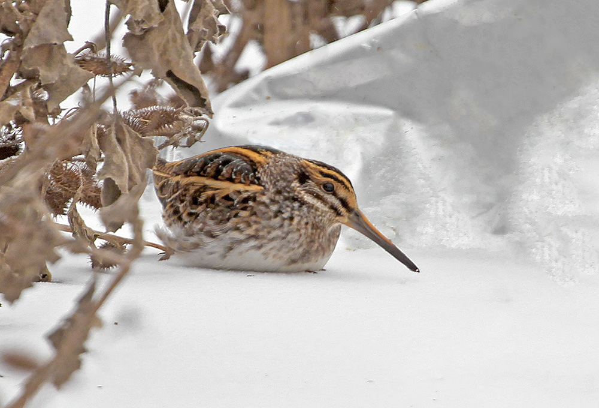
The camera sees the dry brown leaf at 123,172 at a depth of 19in.
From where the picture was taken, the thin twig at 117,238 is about 23in away.
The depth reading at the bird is 24in.
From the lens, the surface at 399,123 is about 29in away.
